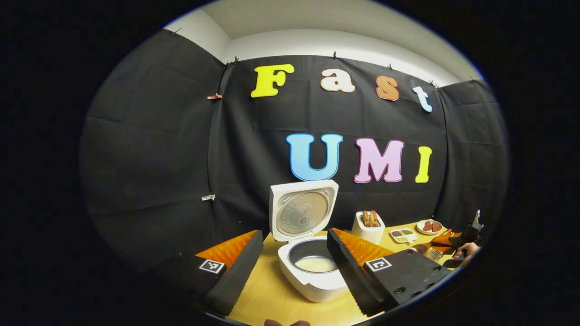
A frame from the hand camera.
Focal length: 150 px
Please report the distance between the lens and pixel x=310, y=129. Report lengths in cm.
Its depth is about 83.2 cm.
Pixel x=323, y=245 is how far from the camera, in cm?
The camera is 47.7 cm from pixel x=323, y=245.
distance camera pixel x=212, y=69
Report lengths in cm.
About 70.5 cm from the camera.
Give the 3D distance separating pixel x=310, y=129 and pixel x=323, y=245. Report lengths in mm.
It's about 698 mm.
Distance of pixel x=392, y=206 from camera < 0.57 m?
no
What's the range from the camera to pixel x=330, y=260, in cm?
Estimated at 44.8 cm.
